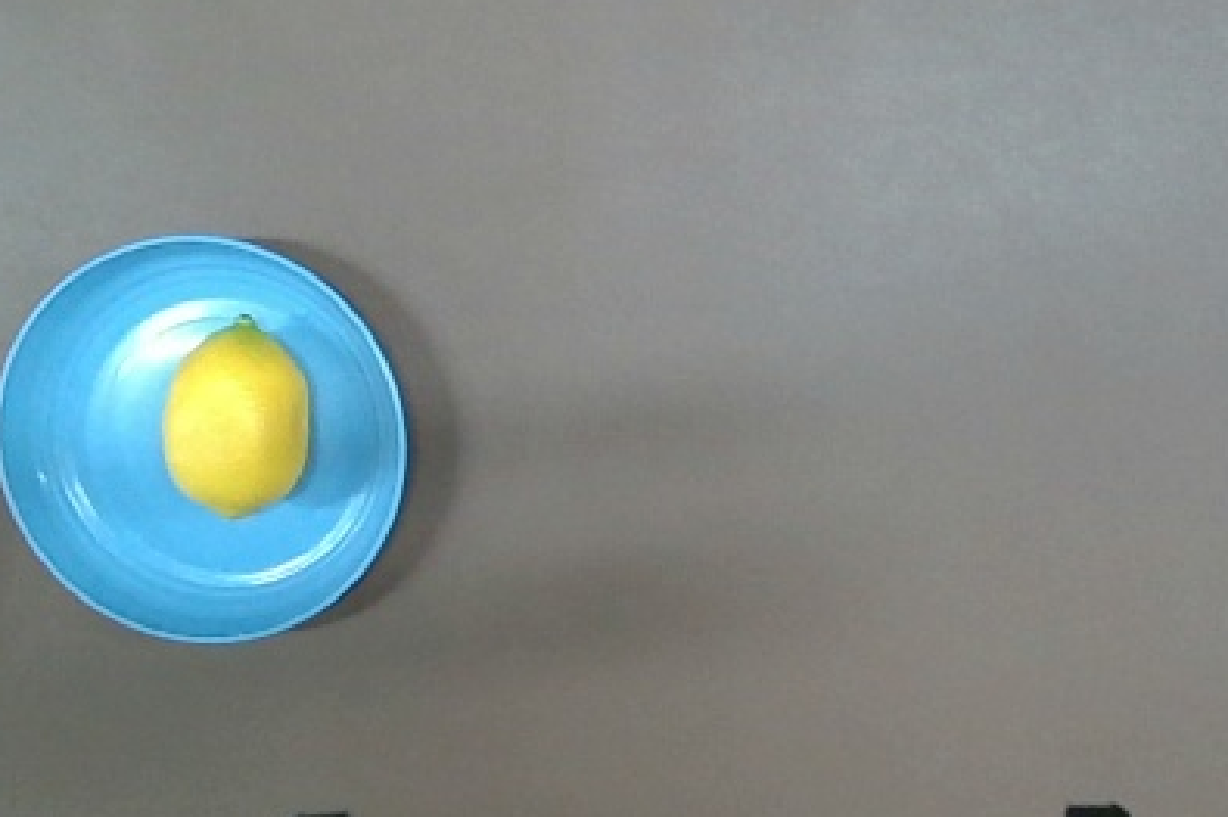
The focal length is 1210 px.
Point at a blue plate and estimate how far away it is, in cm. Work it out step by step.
Location: (175, 570)
Edges: (200, 237), (200, 641)
Apparent size = 641 - 237 = 404 px
Actual size ≈ 19.8 cm
Distance = focal length × actual size / apparent size = 1210 × 19.8 / 404 = 59.3 cm
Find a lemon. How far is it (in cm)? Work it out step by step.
Location: (237, 405)
Edges: (177, 484), (298, 363)
Apparent size = √((298 - 177)² + (484 - 363)²) = 171 px
Actual size ≈ 7.5 cm
Distance = focal length × actual size / apparent size = 1210 × 7.5 / 171 = 53.1 cm
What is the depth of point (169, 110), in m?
0.585
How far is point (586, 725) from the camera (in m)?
0.617
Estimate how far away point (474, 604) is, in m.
0.611
